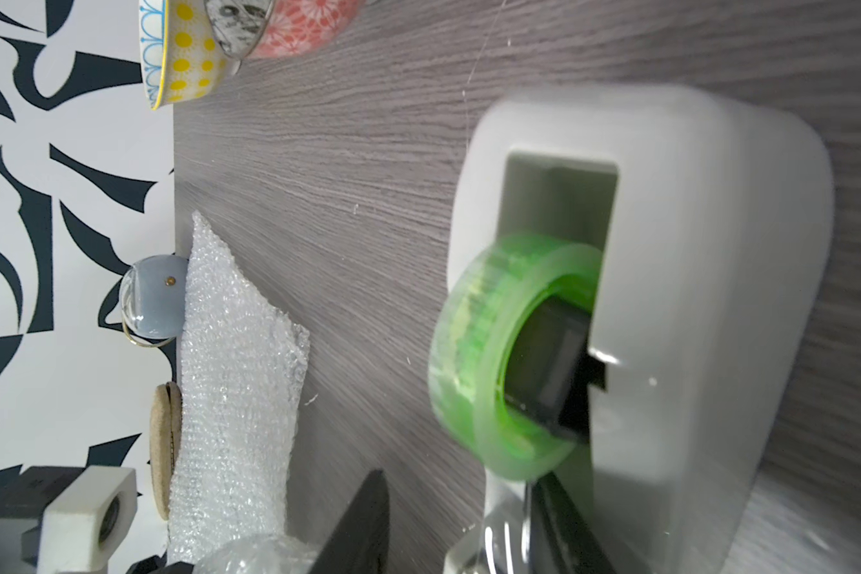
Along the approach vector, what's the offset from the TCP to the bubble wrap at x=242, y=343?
Approx. 20.6cm.
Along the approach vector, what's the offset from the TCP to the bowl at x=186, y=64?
Approx. 25.4cm.
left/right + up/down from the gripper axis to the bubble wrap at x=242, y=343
Move the gripper 18.1cm to the left and 13.1cm down.
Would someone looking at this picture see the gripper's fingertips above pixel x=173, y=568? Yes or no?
Yes.
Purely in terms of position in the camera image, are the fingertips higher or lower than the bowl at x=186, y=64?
In the camera image, the fingertips appear lower than the bowl at x=186, y=64.
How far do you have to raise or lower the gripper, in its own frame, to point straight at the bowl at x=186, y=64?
For the arm to point straight at the bowl at x=186, y=64, its up/down shift in the tool frame is 5.6cm up.
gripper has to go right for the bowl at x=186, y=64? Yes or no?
No
